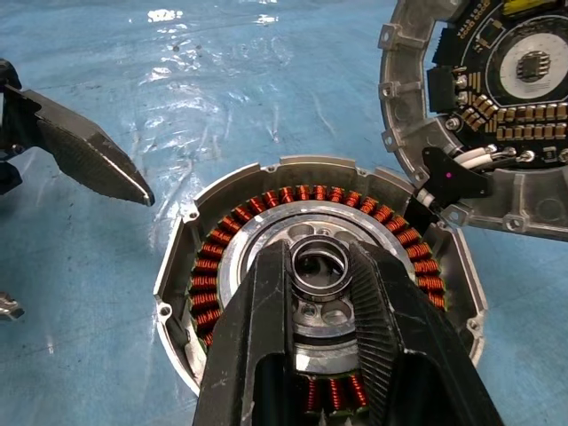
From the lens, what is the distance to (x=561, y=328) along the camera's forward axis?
0.404ft

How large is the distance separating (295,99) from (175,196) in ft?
0.357

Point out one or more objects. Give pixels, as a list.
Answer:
- small silver hub ring [320, 264]

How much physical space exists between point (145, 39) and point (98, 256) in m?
0.229

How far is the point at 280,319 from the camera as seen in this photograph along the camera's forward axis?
67mm

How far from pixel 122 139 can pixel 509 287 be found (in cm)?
20.3

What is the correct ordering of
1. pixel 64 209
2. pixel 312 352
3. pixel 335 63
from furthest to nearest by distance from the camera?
pixel 335 63
pixel 64 209
pixel 312 352

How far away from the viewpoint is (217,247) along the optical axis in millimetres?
113

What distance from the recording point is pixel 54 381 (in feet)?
0.379

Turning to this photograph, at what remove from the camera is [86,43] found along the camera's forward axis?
0.297 metres

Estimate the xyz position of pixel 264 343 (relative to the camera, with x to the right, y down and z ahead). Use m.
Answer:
(-0.002, 0.023, 0.062)

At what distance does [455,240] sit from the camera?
4.26 inches

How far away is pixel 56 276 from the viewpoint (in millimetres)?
143

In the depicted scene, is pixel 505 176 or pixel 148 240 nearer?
pixel 505 176

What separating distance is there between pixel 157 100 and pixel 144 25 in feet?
0.474

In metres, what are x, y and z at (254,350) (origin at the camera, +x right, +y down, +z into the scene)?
(-0.004, 0.023, 0.061)

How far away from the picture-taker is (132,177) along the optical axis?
0.405 ft

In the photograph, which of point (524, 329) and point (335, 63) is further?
point (335, 63)
